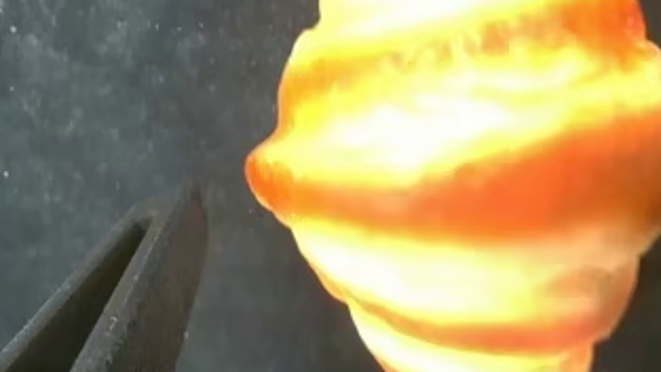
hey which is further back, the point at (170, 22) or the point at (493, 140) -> The point at (170, 22).
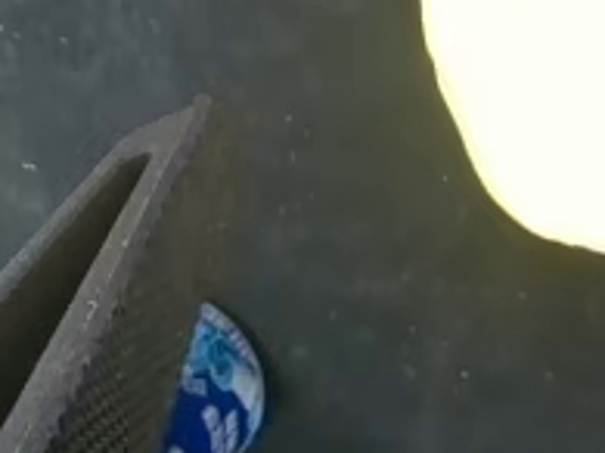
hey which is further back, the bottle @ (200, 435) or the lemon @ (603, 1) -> The bottle.
